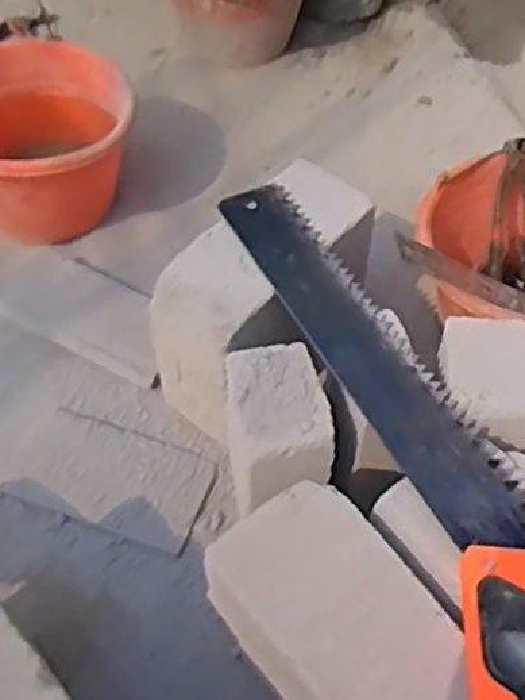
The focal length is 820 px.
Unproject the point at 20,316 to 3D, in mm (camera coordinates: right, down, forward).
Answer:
(-270, -37, 927)

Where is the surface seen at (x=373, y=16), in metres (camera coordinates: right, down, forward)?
(0.175, -0.527, 1.290)

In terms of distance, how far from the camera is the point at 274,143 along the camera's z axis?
1.119 meters

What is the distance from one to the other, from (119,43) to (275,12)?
258 mm

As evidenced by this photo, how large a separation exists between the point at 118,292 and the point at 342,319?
343 mm

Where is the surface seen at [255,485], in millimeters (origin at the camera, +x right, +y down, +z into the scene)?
(-5, 107, 653)

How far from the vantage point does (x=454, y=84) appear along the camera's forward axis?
1209 millimetres

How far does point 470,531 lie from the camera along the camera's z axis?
0.580 metres

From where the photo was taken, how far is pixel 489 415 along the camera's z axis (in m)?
0.652

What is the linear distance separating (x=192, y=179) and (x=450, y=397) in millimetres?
558

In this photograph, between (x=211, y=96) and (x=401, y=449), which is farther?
(x=211, y=96)

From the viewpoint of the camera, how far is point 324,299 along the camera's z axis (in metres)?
0.708

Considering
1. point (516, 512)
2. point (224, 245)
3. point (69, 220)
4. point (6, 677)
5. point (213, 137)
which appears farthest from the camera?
point (213, 137)

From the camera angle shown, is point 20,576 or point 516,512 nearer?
point 516,512

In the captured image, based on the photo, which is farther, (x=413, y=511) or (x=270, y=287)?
(x=270, y=287)

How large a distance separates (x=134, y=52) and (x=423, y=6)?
1.552 feet

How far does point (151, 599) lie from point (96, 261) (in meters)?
0.422

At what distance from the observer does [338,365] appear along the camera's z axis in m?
0.667

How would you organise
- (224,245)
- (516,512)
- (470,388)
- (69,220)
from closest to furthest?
(516,512) < (470,388) < (224,245) < (69,220)

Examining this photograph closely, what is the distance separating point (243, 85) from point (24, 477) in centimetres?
66.8

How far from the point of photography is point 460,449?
2.042ft

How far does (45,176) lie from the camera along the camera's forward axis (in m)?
0.911

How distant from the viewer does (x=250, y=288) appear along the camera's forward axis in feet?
2.360
